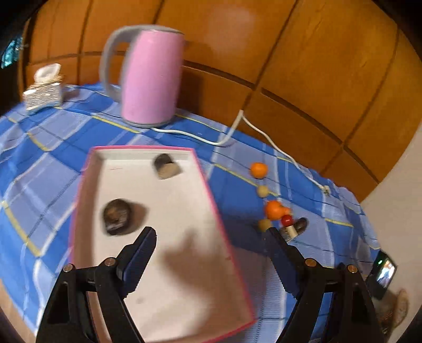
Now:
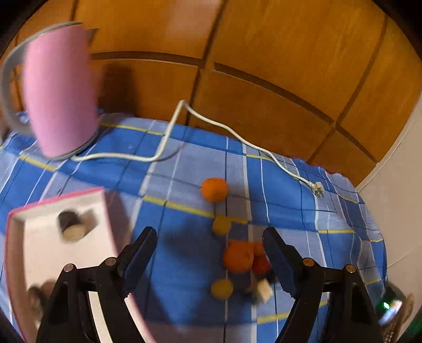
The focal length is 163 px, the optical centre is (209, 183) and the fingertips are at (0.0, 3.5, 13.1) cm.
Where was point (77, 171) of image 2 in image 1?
[161, 138]
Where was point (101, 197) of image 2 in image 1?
[190, 154]
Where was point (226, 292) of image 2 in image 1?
[267, 226]
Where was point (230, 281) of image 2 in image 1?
[269, 220]
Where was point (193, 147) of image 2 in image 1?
[242, 144]
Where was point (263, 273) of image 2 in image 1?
[288, 224]
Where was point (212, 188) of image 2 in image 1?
[259, 168]
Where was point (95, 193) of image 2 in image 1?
[185, 151]
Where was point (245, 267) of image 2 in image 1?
[278, 217]
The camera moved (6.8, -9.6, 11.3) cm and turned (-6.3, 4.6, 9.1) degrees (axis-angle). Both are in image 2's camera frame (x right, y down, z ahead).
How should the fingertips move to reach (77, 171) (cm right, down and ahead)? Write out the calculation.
Same point in image 1: (161, 138)
Lens distortion: too large to triangulate
Depth by eye: about 20.4 cm
Right of the camera: about -22.1 cm
Down from the camera: about -1.9 cm
From the fingertips = (right, down, depth) - fingertips = (-22.1, -1.9, 20.4) - (0.0, 3.5, 13.1) = (-22.1, -5.4, 7.3) cm
Between the fingers? no
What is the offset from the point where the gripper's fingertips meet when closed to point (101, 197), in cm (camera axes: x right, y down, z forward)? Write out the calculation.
Same point in image 1: (190, 154)
Lens distortion: too large to triangulate
Depth by eye: about 17.3 cm
Right of the camera: about -13.8 cm
Down from the camera: about 1.7 cm
From the fingertips = (right, down, depth) - fingertips = (-13.8, 1.7, 17.3) - (0.0, 3.5, 13.1) = (-13.8, -1.8, 4.2) cm
Between the fingers? no
